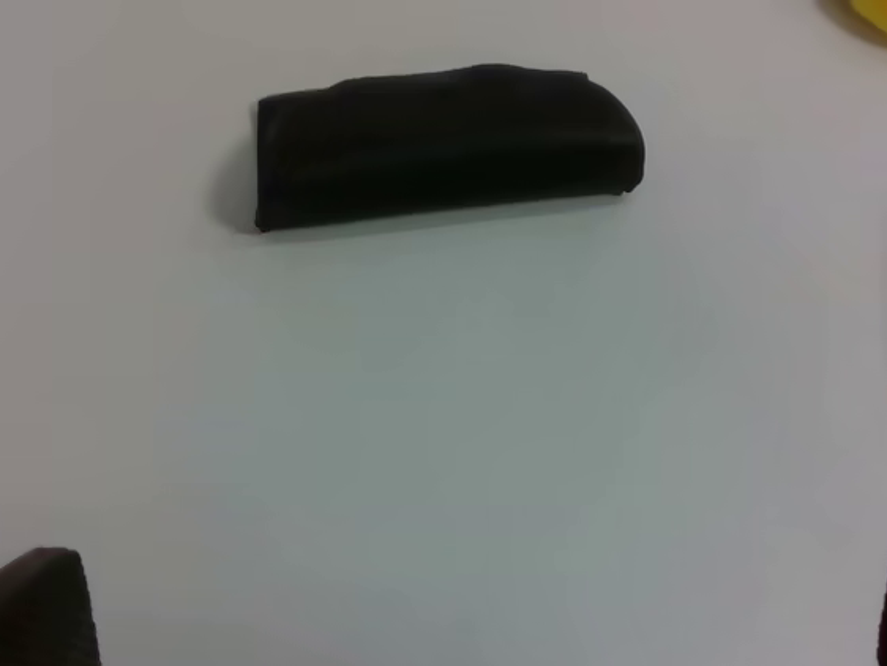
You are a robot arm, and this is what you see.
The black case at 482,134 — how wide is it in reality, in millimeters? 60mm
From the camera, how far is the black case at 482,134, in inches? 16.5in
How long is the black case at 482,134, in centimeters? 16.8cm
